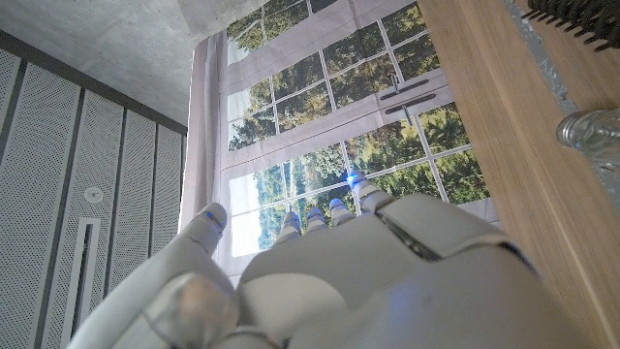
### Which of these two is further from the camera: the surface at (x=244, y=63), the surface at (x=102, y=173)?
the surface at (x=102, y=173)

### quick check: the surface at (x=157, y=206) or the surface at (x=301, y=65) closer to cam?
the surface at (x=301, y=65)

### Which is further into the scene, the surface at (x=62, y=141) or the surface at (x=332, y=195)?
the surface at (x=62, y=141)

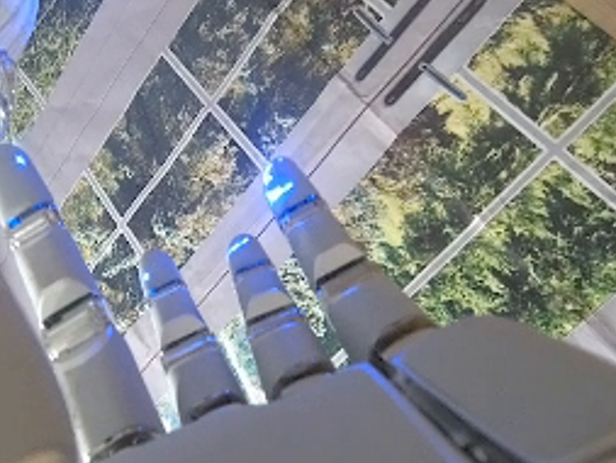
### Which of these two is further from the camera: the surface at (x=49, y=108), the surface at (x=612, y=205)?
the surface at (x=49, y=108)

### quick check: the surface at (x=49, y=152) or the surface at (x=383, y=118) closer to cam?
the surface at (x=383, y=118)

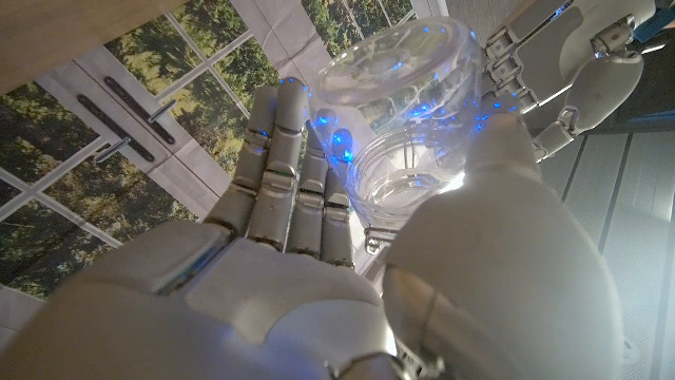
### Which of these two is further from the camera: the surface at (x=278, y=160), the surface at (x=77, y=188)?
the surface at (x=77, y=188)

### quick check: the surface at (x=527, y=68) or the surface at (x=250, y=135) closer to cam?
the surface at (x=250, y=135)

